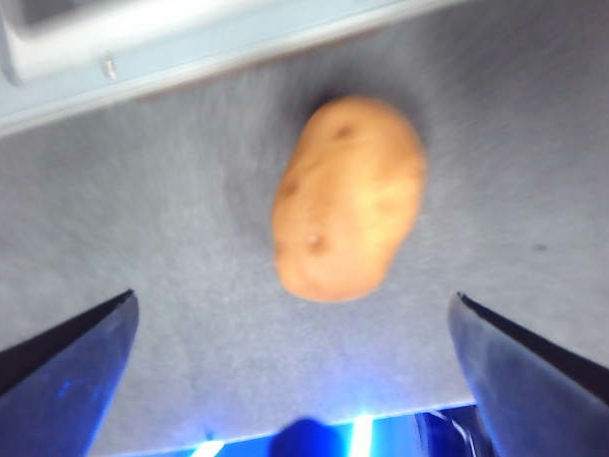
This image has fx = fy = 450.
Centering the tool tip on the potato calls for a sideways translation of 21 mm to the right.
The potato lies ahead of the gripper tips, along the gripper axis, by 65 mm.
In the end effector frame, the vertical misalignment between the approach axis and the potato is 10 mm up.
